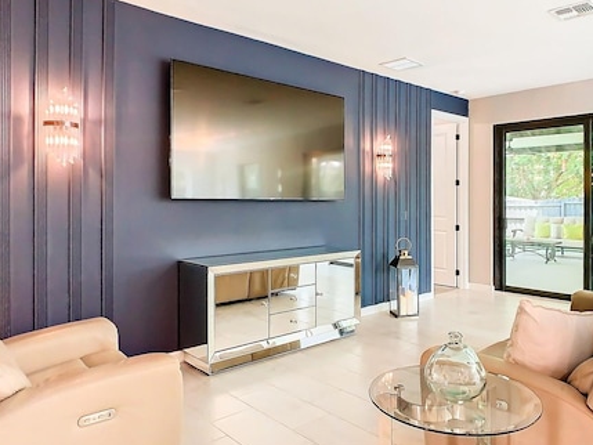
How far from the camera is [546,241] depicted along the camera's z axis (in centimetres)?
608

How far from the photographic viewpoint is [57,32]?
3.21 metres

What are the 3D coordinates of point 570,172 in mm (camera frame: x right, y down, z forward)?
(3355, -619, 5788)

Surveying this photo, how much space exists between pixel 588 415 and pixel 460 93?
5147 millimetres

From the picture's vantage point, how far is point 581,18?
3547mm

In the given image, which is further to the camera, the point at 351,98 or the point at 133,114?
the point at 351,98

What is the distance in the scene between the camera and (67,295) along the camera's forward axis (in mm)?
3293

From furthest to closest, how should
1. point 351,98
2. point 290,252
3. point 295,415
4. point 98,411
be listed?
point 351,98
point 290,252
point 295,415
point 98,411

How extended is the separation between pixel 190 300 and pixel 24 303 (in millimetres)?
1057

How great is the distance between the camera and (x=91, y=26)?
3340 millimetres

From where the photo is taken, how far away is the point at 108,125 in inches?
135

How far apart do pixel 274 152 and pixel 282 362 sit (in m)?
1.75

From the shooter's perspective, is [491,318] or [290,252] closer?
[290,252]

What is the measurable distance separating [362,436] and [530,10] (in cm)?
309

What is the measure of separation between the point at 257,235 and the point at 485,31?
255cm

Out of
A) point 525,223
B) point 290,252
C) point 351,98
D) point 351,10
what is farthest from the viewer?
point 525,223

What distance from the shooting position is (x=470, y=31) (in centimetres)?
385

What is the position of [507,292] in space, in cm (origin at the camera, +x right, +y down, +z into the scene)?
(280, 92, 634)

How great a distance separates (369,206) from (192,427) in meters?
3.15

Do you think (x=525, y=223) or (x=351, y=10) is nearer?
(x=351, y=10)

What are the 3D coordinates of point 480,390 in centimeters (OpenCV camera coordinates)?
(68, 62, 179)

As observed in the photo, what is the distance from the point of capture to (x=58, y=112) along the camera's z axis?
3155 millimetres

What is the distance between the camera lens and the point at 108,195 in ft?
11.3
